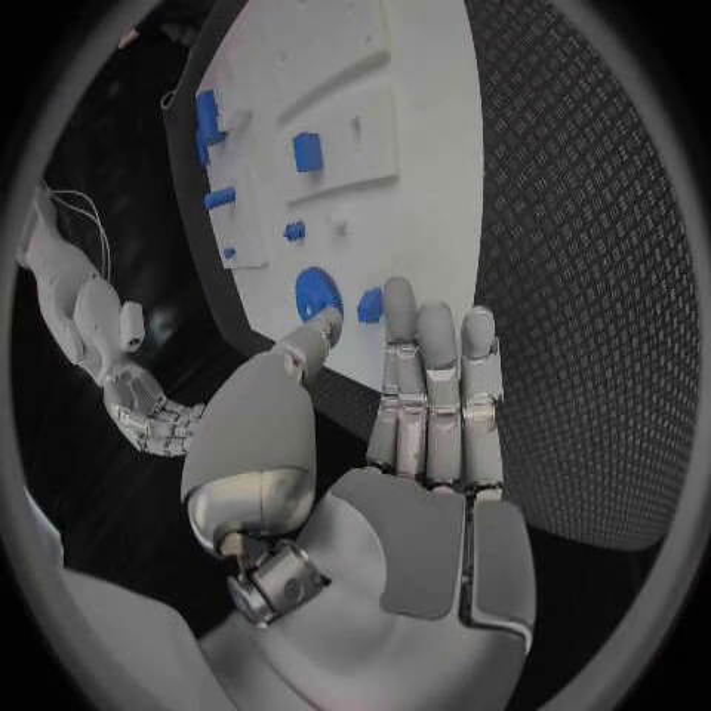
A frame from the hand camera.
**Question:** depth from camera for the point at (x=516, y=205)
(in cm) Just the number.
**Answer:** 8.0

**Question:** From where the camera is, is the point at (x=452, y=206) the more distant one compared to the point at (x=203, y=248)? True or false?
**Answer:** false

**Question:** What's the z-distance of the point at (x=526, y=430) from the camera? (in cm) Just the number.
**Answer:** 13.1

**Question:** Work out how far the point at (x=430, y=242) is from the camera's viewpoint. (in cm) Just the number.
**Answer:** 11.6

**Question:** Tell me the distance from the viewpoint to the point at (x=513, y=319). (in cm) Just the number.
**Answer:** 10.9

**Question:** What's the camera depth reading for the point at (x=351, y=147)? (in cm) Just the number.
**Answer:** 10.6

